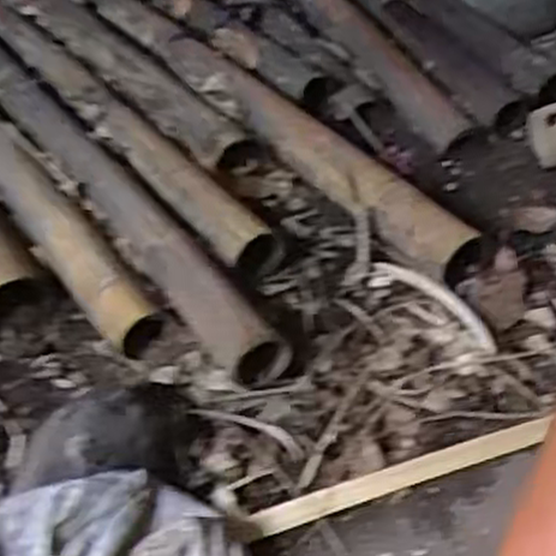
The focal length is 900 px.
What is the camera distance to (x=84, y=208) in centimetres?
108.0

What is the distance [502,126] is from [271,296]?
438 mm

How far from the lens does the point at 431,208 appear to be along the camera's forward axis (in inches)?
39.75

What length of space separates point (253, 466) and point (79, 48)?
2.385 ft

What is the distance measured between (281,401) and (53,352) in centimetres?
25.2

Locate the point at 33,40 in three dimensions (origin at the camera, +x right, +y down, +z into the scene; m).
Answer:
(-0.345, -0.341, 1.377)

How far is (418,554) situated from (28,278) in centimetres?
50.4

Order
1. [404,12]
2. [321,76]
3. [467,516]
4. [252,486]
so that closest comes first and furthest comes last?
[467,516] → [252,486] → [321,76] → [404,12]

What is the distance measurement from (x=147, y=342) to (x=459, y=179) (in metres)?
0.487

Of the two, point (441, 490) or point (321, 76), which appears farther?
point (321, 76)

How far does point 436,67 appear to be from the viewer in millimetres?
1303

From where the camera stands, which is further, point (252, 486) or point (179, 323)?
point (179, 323)

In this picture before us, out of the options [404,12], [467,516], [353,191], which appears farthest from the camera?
[404,12]

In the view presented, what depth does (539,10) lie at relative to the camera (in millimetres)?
1387

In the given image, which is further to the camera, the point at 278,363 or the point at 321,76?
the point at 321,76

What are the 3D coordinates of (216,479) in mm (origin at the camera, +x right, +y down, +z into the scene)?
(-56, 193, 872)

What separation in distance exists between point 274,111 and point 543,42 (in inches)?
18.39

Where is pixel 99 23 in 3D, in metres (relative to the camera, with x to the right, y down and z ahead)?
(-0.255, -0.370, 1.384)

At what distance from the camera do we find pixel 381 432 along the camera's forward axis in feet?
2.860

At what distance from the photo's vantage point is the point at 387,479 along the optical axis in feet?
2.662

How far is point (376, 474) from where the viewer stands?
0.814 m

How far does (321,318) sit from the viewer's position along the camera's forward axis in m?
0.984

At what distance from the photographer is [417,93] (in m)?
1.264
